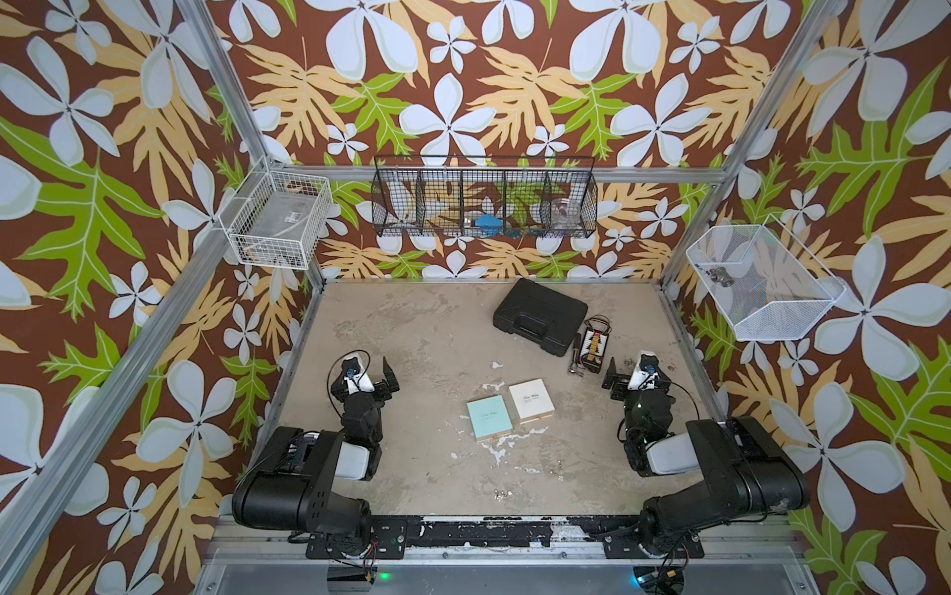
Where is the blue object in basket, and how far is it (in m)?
(489, 224), 0.956 m
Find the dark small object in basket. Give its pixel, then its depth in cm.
(719, 274), 87.5 cm
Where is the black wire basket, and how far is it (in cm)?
(447, 197), 99.4 cm
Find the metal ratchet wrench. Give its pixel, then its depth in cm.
(575, 368), 100.3 cm
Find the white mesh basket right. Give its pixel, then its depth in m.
(768, 287), 0.828 m
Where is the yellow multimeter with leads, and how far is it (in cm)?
(598, 326), 111.1 cm
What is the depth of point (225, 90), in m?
0.785
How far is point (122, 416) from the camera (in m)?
0.522
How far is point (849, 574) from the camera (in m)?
0.645
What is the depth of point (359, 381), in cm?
75.4
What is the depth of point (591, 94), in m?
0.816
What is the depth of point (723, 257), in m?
0.992
